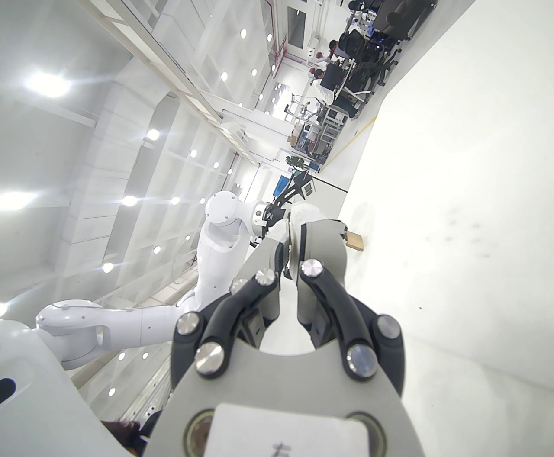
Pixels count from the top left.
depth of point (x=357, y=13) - 3.46 m
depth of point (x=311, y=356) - 0.06 m
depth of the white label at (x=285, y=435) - 0.04 m
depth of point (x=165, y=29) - 2.82 m
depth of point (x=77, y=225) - 2.95 m
